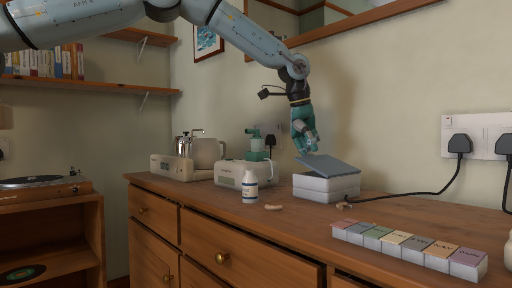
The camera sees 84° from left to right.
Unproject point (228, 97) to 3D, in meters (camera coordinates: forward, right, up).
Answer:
(1.426, -0.138, 0.233)

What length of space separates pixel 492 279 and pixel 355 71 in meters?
0.677

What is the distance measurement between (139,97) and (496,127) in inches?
69.18

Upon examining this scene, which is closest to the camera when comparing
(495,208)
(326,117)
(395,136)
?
(495,208)

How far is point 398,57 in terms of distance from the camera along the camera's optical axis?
0.788 metres

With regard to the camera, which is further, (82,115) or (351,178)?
(82,115)

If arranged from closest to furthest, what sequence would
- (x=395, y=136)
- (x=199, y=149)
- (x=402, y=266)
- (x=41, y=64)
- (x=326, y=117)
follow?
1. (x=402, y=266)
2. (x=395, y=136)
3. (x=326, y=117)
4. (x=199, y=149)
5. (x=41, y=64)

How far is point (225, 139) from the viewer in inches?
57.54

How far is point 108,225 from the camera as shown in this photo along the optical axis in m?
1.721

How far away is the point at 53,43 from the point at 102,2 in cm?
13.8

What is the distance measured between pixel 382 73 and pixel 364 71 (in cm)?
5.8

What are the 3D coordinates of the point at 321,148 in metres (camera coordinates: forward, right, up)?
(1.001, 0.230, -0.016)

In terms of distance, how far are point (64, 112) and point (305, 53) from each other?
4.432 ft

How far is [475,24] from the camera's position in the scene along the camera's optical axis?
65.4cm

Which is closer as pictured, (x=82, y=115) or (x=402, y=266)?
(x=402, y=266)

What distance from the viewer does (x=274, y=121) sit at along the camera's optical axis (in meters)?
1.178

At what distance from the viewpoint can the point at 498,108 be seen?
2.064 ft

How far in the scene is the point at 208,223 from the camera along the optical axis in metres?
0.711

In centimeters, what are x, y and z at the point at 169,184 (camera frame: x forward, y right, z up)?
(97.9, -29.8, -13.9)

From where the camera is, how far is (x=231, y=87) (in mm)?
1403

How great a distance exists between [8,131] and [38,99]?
208 mm

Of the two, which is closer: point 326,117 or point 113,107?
point 326,117

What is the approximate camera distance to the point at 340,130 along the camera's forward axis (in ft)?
3.081
